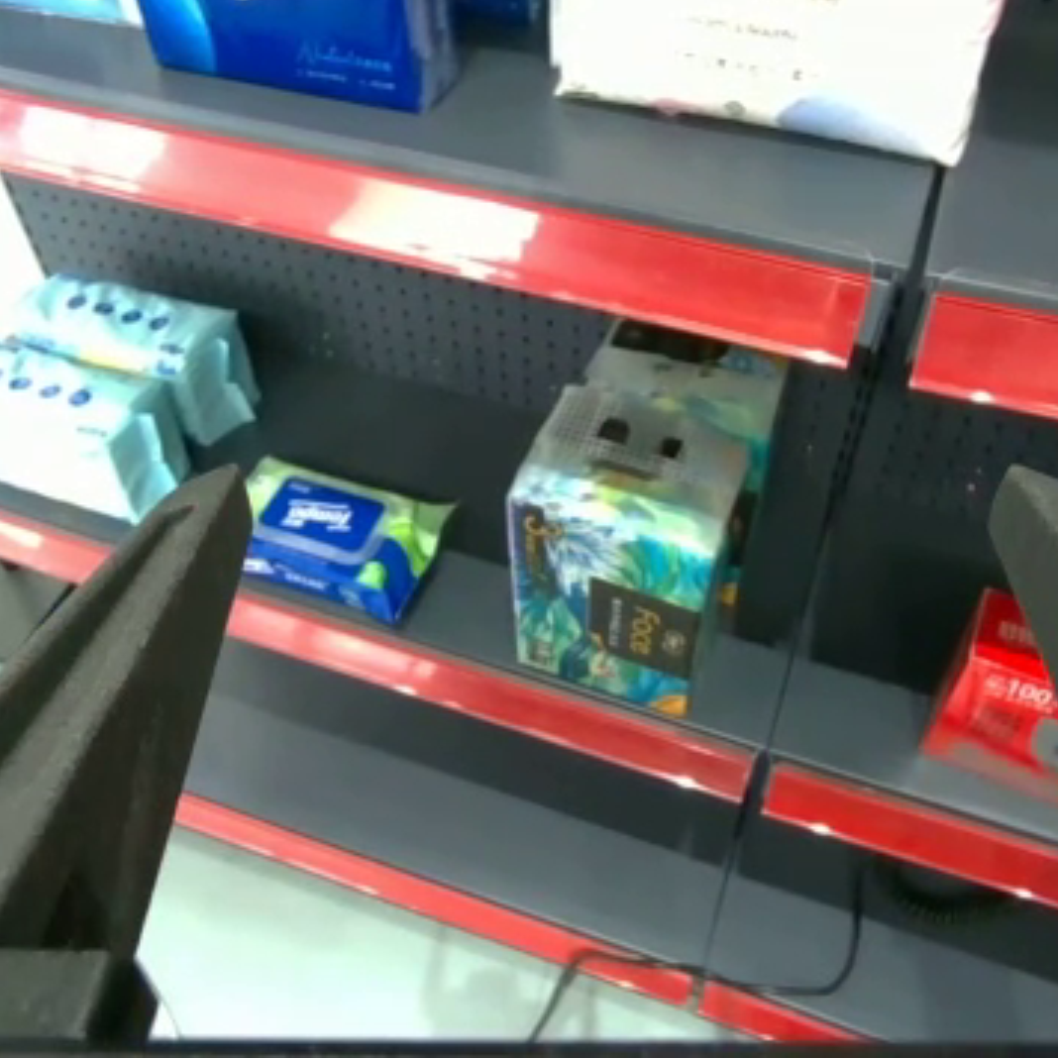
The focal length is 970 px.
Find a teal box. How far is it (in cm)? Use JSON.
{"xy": [631, 476], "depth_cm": 60.5}
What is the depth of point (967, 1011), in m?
0.935
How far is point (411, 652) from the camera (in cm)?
74.4
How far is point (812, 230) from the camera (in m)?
0.416
